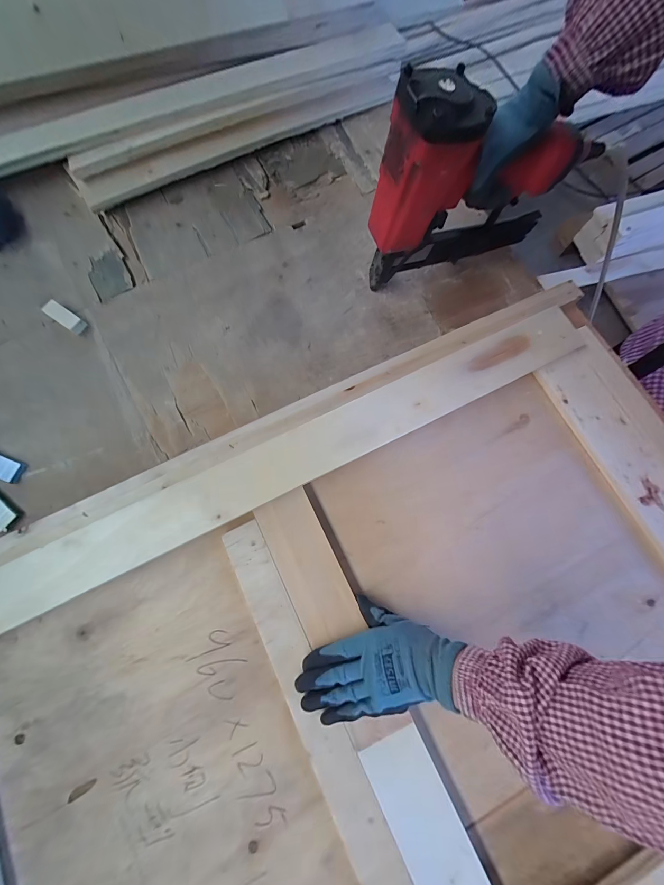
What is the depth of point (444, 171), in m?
0.36
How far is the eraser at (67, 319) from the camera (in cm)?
47.5
